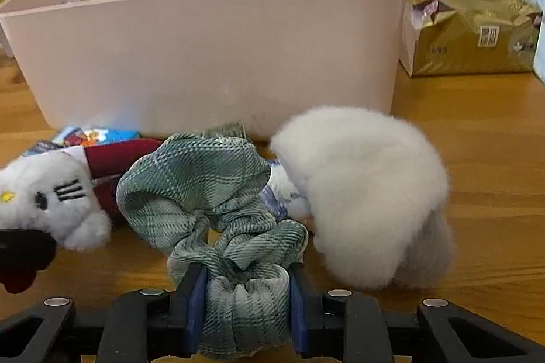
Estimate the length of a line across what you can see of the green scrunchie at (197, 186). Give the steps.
Real span ≈ 7.6 cm
Edges: (168, 139), (282, 342)
Span in pixels = √((282 - 168)² + (342 - 139)²) = 233 px
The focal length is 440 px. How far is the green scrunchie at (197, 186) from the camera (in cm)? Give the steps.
Distance = focal length · real span / span in pixels = 440 · 7.6 / 233 = 14.4 cm
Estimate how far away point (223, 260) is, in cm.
13.8
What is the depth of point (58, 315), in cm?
8.2
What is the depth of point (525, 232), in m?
0.221
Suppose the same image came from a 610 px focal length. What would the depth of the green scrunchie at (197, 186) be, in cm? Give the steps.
Distance = focal length · real span / span in pixels = 610 · 7.6 / 233 = 19.9 cm
